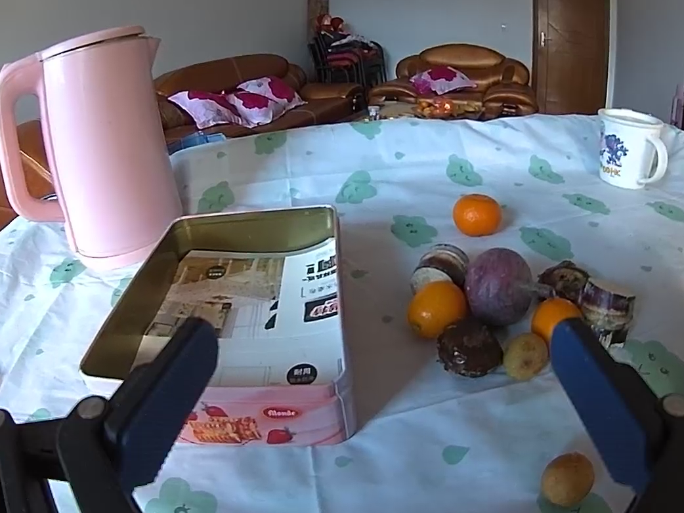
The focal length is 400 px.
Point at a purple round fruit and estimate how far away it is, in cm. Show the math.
Pixel: (498, 286)
Edge pixels: (490, 249), (510, 325)
Apparent size = √((510 − 490)² + (325 − 249)²) = 79 px
Real size ≈ 5.2 cm
Depth = focal length × real size / apparent size = 400 × 5.2 / 79 = 26.3 cm
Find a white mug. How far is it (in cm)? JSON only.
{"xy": [630, 155], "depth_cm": 46.0}
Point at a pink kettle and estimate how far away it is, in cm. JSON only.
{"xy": [98, 145], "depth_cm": 30.3}
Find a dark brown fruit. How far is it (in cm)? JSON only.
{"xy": [468, 346], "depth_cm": 21.6}
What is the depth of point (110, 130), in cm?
30.7
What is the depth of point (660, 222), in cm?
38.3
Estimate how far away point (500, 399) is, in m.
0.202
